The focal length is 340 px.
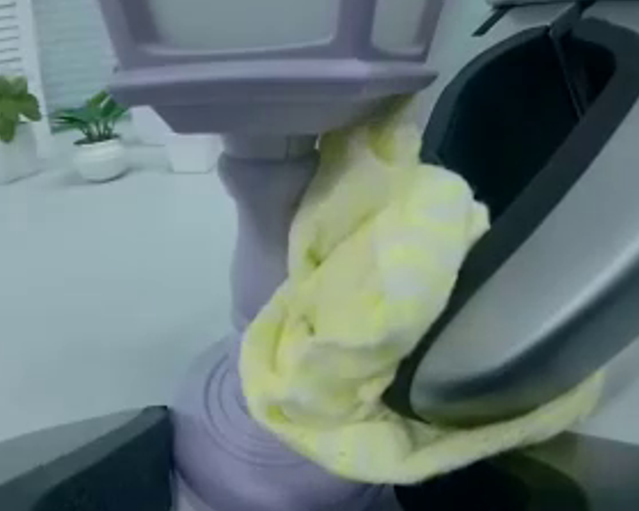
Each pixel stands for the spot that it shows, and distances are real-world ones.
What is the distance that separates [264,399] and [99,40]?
0.875 m

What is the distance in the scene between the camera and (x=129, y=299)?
0.169 metres

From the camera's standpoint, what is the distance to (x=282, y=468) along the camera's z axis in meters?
0.081

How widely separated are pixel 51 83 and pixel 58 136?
0.136m

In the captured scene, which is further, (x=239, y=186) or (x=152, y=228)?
(x=152, y=228)

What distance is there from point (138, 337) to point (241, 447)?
8.1 centimetres

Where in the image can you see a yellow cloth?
(363, 310)

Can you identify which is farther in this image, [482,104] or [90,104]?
[90,104]

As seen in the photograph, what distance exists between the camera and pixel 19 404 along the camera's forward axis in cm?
10.5

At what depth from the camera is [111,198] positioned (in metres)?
0.290

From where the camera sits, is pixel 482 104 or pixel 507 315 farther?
pixel 482 104

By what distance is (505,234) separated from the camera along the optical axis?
0.161 ft

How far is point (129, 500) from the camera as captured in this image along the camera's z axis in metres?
0.062

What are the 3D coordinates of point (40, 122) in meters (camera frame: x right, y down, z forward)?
(-0.622, -0.294, 0.595)

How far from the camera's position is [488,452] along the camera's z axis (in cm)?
6.0

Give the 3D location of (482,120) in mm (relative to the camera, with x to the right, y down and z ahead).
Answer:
(44, -35, 85)

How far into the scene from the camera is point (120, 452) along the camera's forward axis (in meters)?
0.062

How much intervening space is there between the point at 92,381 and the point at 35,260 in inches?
5.23
